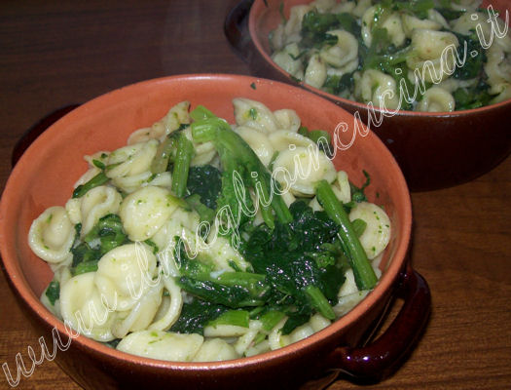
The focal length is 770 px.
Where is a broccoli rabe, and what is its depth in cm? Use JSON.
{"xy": [239, 173], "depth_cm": 31.1}
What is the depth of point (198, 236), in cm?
30.1
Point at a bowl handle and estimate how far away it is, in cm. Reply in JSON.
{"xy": [392, 336], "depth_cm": 25.8}
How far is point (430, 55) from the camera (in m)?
0.380
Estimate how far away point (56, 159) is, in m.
0.327
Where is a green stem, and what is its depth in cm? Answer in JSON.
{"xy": [347, 237], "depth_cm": 30.2}
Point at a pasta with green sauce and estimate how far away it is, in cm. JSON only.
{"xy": [212, 238], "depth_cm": 30.1}
